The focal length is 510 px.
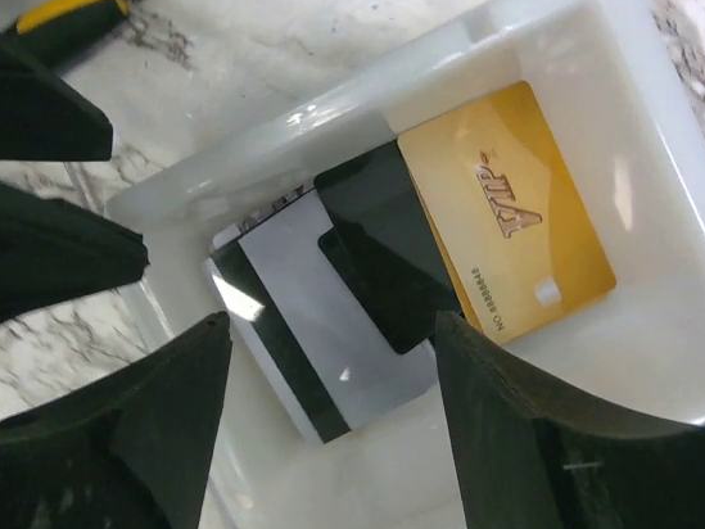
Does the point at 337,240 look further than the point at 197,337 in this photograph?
Yes

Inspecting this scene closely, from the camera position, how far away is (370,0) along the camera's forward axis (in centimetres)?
19.5

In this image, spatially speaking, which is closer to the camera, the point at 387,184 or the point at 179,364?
the point at 179,364

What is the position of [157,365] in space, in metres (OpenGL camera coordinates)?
(-0.040, -0.021, -0.103)

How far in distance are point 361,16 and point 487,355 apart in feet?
0.49

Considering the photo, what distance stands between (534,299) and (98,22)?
0.20 m

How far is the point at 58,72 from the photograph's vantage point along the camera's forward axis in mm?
215

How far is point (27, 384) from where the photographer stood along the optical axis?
235 millimetres

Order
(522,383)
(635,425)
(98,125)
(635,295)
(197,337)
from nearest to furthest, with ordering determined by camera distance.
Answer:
(635,425), (522,383), (197,337), (98,125), (635,295)

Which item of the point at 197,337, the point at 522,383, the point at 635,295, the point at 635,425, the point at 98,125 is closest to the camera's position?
the point at 635,425

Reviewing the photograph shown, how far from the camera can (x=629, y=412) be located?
76 millimetres

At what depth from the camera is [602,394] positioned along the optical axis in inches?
7.34

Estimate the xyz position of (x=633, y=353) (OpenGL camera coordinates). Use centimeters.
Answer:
(10.2, -3.2, -18.2)

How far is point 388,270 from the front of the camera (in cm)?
18.4

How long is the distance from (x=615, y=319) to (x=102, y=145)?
0.609 feet

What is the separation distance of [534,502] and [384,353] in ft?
0.38

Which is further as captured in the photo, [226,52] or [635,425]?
[226,52]

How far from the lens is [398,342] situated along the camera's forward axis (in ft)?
0.61

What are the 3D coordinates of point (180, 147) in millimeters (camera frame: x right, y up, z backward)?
(-73, 50, -212)

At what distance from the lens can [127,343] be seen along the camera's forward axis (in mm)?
227

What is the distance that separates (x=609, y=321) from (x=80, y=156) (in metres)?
0.19

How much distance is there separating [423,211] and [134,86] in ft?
0.44

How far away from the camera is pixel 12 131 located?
134 mm
